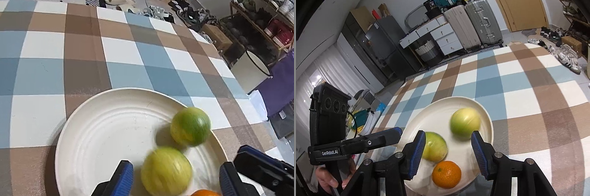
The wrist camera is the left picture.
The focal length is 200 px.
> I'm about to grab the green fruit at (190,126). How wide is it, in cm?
About 4.7 centimetres.
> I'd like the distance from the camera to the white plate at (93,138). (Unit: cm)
About 18.8 centimetres.
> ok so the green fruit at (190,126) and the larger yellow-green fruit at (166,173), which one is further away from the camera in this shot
The green fruit.
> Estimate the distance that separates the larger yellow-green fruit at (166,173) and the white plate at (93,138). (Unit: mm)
About 84 millimetres.
